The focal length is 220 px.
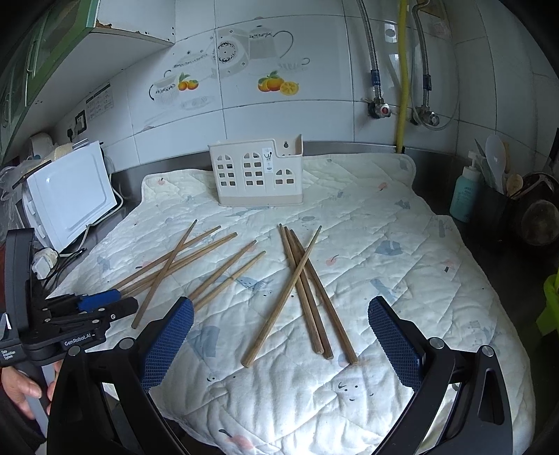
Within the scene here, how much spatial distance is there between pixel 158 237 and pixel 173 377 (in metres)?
0.295

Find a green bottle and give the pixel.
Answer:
[463, 194]

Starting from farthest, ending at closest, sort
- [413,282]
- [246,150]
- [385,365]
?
[246,150]
[413,282]
[385,365]

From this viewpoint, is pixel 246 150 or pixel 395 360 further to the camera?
pixel 246 150

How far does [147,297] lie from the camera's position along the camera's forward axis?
0.248 meters

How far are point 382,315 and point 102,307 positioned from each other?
225 millimetres

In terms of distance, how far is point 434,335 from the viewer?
0.529 feet

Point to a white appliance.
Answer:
[70, 199]

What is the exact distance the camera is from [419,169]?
18.61 inches

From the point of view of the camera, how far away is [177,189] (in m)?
0.574

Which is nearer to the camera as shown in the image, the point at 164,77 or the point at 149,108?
the point at 164,77

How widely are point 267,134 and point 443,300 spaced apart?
0.513 m

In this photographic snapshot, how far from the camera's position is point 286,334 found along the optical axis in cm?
19.7

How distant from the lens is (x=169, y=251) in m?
0.339

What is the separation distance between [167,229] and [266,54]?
0.477 metres

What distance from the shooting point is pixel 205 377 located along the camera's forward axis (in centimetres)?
15.5

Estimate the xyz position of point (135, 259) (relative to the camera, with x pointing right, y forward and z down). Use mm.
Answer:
(-260, 322, 55)

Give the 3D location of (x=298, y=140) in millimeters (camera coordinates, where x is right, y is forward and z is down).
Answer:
(40, 430, -185)

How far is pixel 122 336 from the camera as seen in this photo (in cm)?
18.9
